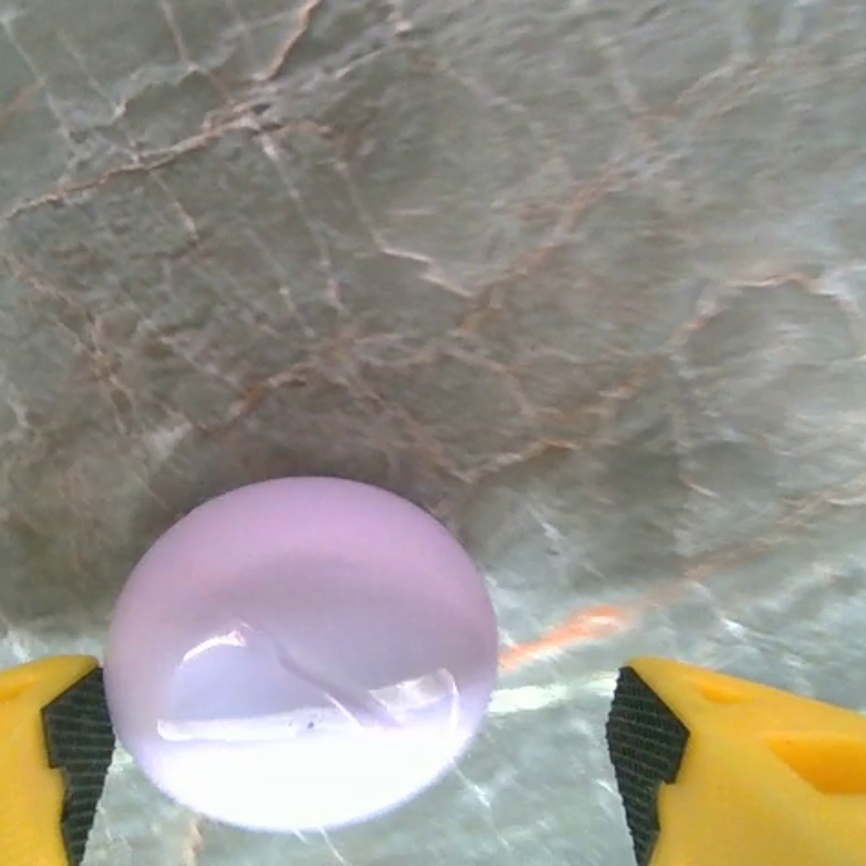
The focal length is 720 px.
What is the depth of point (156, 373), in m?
0.09
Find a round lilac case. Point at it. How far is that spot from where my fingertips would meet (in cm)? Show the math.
Where the fingertips would meet: pixel (360, 689), depth ≈ 9.3 cm
Round lilac case: pixel (303, 644), depth ≈ 7.7 cm
Forward = object depth - fingertip depth = 7.7 - 9.3 = -1.6 cm
Right of the fingertips ≈ -0.6 cm
Down from the fingertips ≈ -1.1 cm
Straight-line distance = sqrt(forward^2 + right^2 + down^2) = sqrt((-1.6)^2 + (-0.6)^2 + (-1.1)^2) = 2.0 cm
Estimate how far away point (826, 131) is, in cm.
8.2
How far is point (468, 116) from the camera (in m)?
0.08
